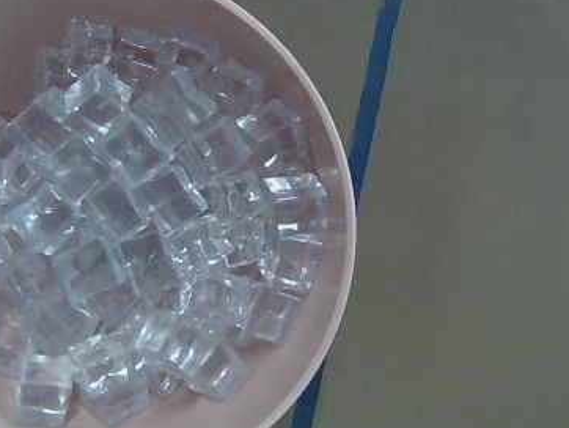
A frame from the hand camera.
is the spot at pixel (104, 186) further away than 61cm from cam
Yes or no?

no

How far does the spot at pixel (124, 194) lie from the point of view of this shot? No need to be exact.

roughly 31cm

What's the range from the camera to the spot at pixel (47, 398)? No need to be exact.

roughly 32cm

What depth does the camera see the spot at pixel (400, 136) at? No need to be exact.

roughly 36cm

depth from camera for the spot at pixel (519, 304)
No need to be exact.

roughly 36cm

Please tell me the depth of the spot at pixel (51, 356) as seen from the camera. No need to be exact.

roughly 32cm

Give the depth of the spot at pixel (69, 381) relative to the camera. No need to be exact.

roughly 32cm

